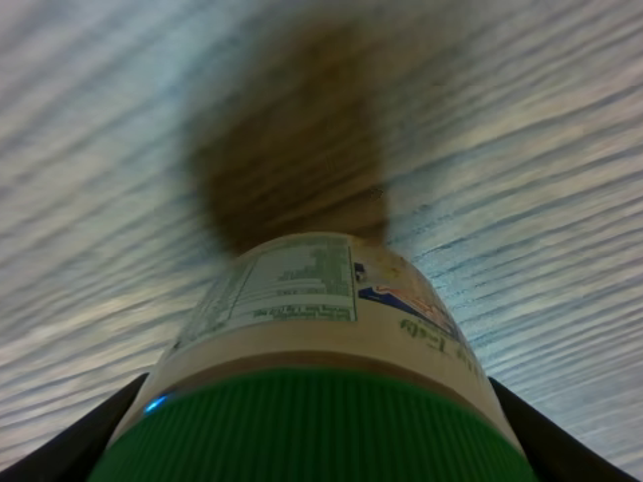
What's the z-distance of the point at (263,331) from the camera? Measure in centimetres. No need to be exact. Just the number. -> 7
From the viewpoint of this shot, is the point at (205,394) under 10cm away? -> yes
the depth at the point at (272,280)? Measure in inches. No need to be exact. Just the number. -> 3
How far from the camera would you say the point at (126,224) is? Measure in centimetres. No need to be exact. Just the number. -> 13
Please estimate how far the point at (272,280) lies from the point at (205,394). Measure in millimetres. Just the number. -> 30
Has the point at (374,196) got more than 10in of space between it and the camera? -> no
